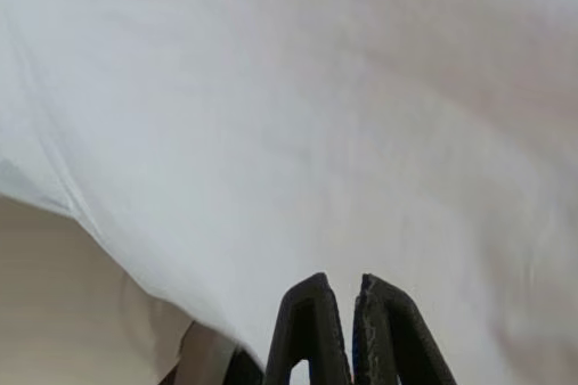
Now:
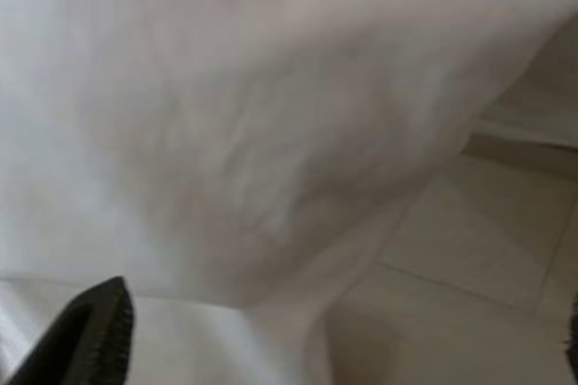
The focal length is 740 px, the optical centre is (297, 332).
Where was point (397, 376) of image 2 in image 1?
out of view
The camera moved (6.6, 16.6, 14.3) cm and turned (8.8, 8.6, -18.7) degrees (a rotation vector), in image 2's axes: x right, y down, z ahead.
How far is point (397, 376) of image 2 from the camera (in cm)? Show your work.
Same point in image 1: out of view, so can't triangulate
Depth by eye ≈ 71.4 cm
